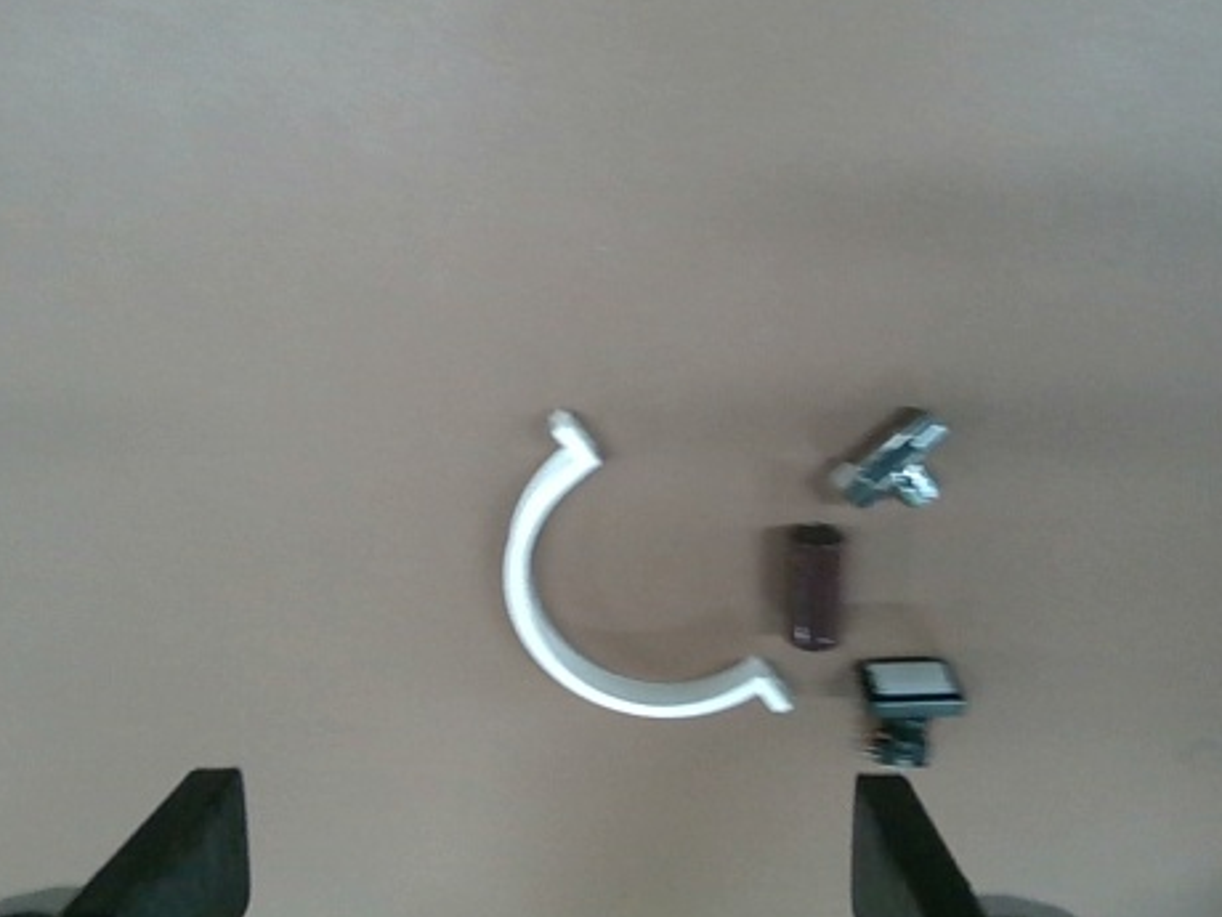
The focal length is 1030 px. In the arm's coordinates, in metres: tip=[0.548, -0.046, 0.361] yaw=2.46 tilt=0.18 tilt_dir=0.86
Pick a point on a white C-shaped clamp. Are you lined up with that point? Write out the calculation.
White C-shaped clamp: pixel (750, 681)
Going straight down, the gripper lands at: (595, 370)
Error right in the picture ≈ 0.079 m
Error up in the picture ≈ -0.169 m
Picture right, in the arm's axes = (cos(yaw), sin(yaw)) = (cos(2.46), sin(2.46)) = (-0.777, 0.630)
Picture up, in the arm's axes = (-sin(yaw), cos(yaw)) = (-0.630, -0.777)
Move = error right × picture right + error up × picture up = 0.079 × (-0.777, 0.630) + (-0.169) × (-0.630, -0.777) = (0.045, 0.181) m
Goal = tip + move = (0.548, -0.046) + (0.045, 0.181) = (0.593, 0.135) m
Length of the move = √(0.045² + 0.181²) = 0.187 m
Lined up (within 0.02 m)? 0.187 ≥ 0.02, so no
